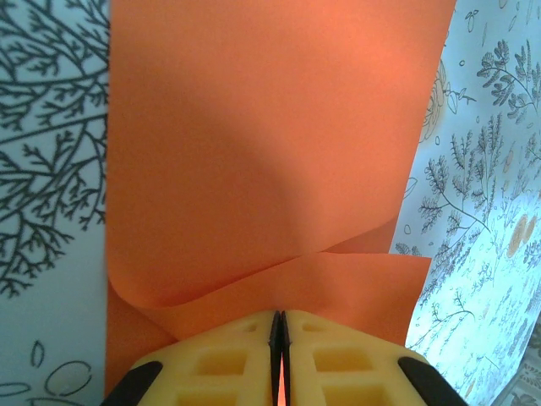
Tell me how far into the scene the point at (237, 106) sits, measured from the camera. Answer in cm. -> 6.7cm
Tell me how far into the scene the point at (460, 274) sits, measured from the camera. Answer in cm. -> 19.7cm
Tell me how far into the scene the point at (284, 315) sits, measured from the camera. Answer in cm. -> 8.3cm
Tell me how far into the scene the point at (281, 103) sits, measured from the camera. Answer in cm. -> 7.4cm
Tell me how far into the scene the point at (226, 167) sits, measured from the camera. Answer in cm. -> 6.9cm
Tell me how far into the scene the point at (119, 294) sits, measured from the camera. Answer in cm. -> 6.2cm
